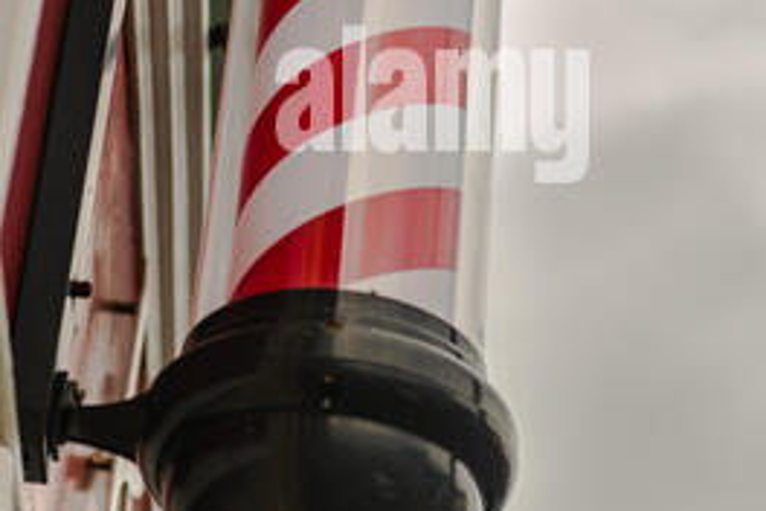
The distance between the camera and the barber pole at [346, 166] comes out to 1.71 meters.
The black pole cap at [320, 460] and the glass cylinder at [364, 59] are 0.31 meters apart.
Relative to the camera, the black pole cap at [320, 460] sits at a depth of 1.56 meters.
